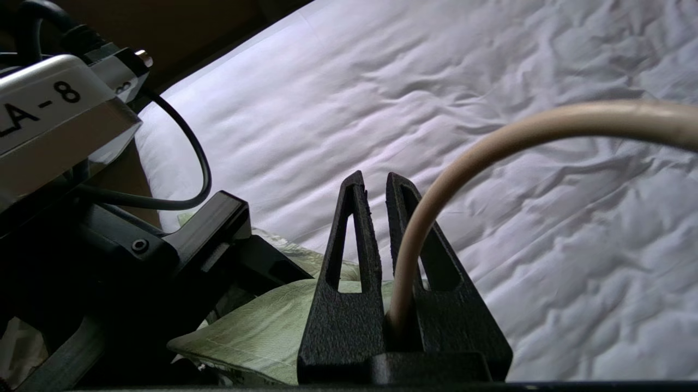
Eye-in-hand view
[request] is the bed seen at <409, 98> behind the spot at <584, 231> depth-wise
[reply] yep
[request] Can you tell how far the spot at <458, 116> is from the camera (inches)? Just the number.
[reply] 21.0
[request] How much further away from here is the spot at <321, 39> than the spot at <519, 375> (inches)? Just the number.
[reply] 7.8
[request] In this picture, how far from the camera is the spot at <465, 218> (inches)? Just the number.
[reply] 19.2
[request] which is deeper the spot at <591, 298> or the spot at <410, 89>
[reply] spot at <410, 89>
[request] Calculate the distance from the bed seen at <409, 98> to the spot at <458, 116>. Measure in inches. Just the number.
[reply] 3.3
